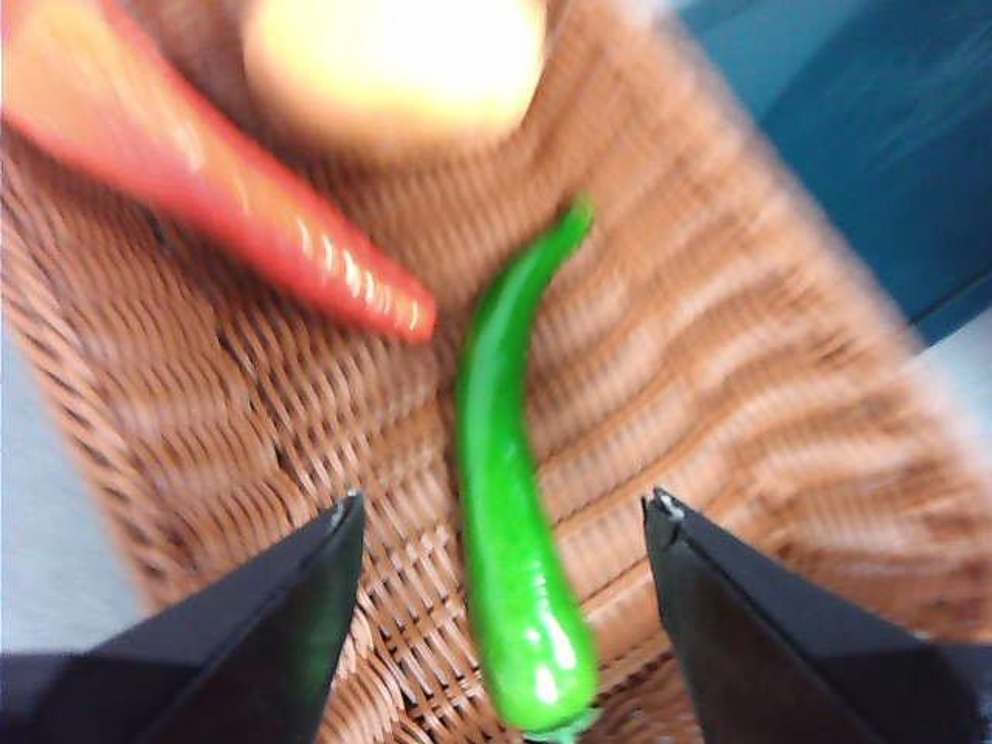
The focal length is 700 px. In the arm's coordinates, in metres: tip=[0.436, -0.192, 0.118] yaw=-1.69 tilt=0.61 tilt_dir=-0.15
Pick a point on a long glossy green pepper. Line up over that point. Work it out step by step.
Long glossy green pepper: at (512, 513)
Spot straight below the gripper: (503, 527)
Error right in the image ≈ 0.003 m
Error up in the image ≈ 0.004 m
Image right, in the arm's axes = (cos(yaw), sin(yaw)) = (cos(-1.69), sin(-1.69)) = (-0.119, -0.993)
Image up, in the arm's axes = (-sin(yaw), cos(yaw)) = (0.993, -0.119)
Move = error right × image right + error up × image up = 0.003 × (-0.119, -0.993) + 0.004 × (0.993, -0.119) = (0.004, -0.003) m
Target = tip + move = (0.436, -0.192) + (0.004, -0.003) = (0.440, -0.195) m
Distance to move = √(0.004² + (-0.003)²) = 0.005 m
Lined up before moving (within 0.02 m)? 0.005 < 0.02, so yes
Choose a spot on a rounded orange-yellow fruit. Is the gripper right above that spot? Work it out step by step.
Rounded orange-yellow fruit: at (396, 64)
Spot straight below the gripper: (503, 527)
Error right in the image ≈ -0.030 m
Error up in the image ≈ 0.130 m
Image right, in the arm's axes = (cos(yaw), sin(yaw)) = (cos(-1.69), sin(-1.69)) = (-0.119, -0.993)
Image up, in the arm's axes = (-sin(yaw), cos(yaw)) = (0.993, -0.119)
Move = error right × image right + error up × image up = -0.030 × (-0.119, -0.993) + 0.130 × (0.993, -0.119) = (0.133, 0.014) m
Target = tip + move = (0.436, -0.192) + (0.133, 0.014) = (0.569, -0.178) m
Distance to move = √(0.133² + 0.014²) = 0.134 m
Lined up (within 0.02 m)? 0.134 ≥ 0.02, so no
